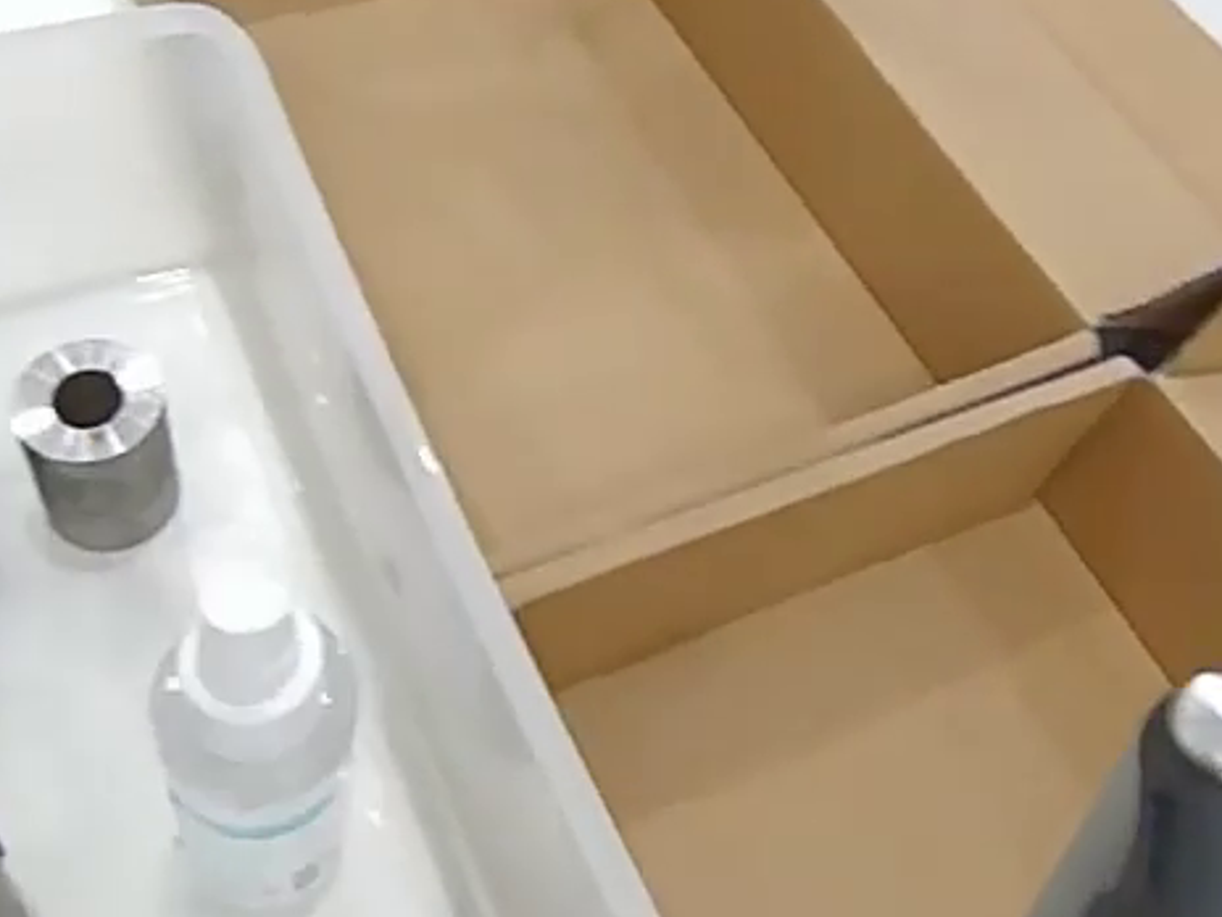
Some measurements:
A list sorted from nearest to farthest from the camera puts the silver cylinder at 85,409 before the white bottle at 251,699. Is that order correct or wrong? Wrong.
To bring the camera into contact with one of the white bottle at 251,699 or the silver cylinder at 85,409, which needs less travel? The white bottle.
To move the white bottle at 251,699 away from the middle of the image, do I slide it left or right? Left.
If you had to point to where the silver cylinder at 85,409 isn't, would you point left or right of centre? Right.
